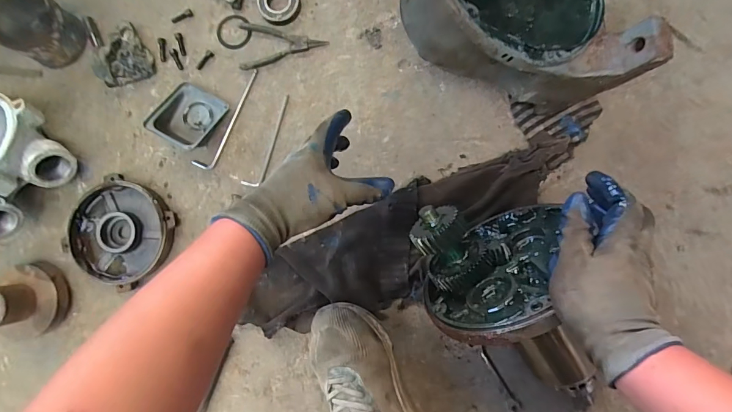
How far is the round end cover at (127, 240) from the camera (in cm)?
62.2
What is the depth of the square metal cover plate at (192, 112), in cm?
61.8
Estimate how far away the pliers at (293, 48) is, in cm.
63.6
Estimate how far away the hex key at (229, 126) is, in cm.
61.2
